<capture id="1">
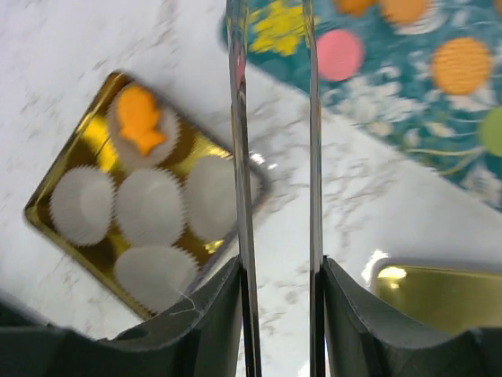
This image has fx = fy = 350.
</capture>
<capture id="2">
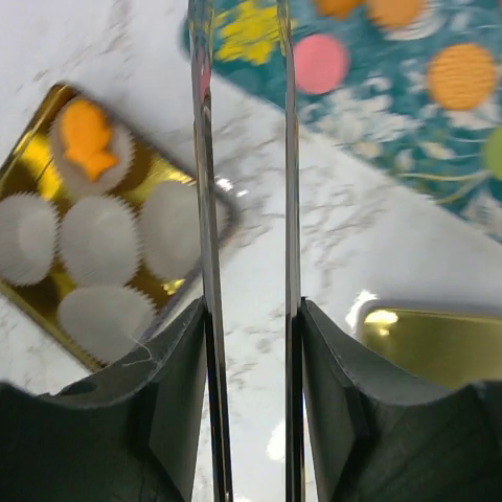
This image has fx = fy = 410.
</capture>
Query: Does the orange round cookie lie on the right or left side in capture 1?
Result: Right.
